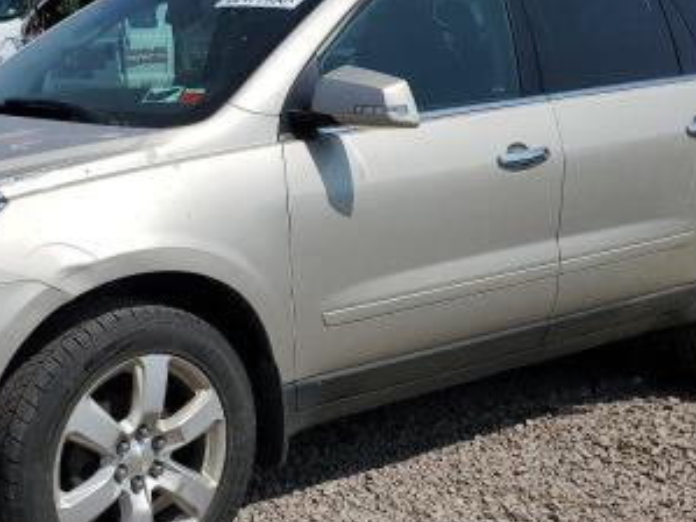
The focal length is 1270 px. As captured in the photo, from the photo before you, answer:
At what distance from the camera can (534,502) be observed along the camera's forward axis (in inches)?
161

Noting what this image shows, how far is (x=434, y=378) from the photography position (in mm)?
4023

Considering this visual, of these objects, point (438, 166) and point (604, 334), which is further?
point (604, 334)

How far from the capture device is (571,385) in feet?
17.6

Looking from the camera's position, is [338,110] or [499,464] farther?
[499,464]

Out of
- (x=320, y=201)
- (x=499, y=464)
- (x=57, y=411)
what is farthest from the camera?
(x=499, y=464)

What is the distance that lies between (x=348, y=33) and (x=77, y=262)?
47.6 inches

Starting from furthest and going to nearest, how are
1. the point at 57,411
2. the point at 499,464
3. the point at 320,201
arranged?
the point at 499,464 → the point at 320,201 → the point at 57,411

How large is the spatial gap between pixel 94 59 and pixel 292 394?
4.46 ft

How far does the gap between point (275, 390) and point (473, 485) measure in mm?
993

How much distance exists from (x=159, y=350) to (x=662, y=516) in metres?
1.76

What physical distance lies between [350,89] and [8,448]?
4.30 feet

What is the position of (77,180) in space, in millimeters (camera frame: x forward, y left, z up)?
(3102, 666, 200)

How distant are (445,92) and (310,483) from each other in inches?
53.0

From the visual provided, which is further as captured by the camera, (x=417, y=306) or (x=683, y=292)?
(x=683, y=292)

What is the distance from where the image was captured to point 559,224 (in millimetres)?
4229

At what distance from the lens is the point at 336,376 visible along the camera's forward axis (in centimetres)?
370

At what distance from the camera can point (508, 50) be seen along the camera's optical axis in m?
4.19

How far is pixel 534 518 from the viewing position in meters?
3.96

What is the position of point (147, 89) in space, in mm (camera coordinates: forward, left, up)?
(3733, 590, 505)

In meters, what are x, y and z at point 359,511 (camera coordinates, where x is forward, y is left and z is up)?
(3.97, -0.04, -0.78)

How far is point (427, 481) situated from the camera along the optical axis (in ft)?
13.9

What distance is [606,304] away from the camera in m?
4.50
